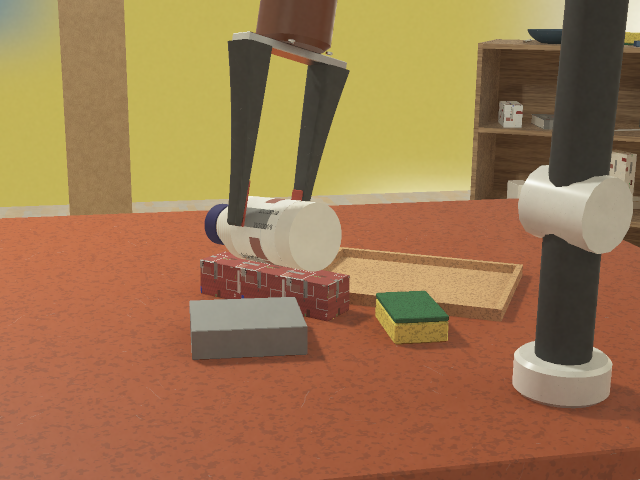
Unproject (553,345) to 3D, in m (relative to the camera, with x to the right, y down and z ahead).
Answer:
(0.210, 0.095, 0.852)

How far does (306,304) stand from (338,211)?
54.2 centimetres

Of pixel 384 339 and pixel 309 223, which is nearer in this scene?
pixel 309 223

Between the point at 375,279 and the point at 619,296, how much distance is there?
0.301 m

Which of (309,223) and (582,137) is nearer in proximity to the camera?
(309,223)

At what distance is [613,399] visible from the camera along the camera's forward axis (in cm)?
86.6

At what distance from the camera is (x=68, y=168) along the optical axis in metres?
4.289

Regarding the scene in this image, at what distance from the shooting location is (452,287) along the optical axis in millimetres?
1181

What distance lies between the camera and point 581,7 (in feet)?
2.570

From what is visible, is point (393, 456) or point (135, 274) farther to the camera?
point (135, 274)

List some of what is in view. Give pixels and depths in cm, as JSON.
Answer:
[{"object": "tray", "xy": [433, 275], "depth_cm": 123.1}, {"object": "sponge", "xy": [411, 317], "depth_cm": 99.0}]

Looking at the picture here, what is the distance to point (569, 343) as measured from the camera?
846 mm

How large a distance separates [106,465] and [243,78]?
323 mm

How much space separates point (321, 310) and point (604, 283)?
394 millimetres

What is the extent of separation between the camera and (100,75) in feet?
13.842

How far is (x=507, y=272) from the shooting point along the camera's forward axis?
1244 mm

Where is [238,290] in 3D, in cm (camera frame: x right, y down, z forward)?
(-9.6, 6.0, 112.3)

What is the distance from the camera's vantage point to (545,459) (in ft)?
2.480
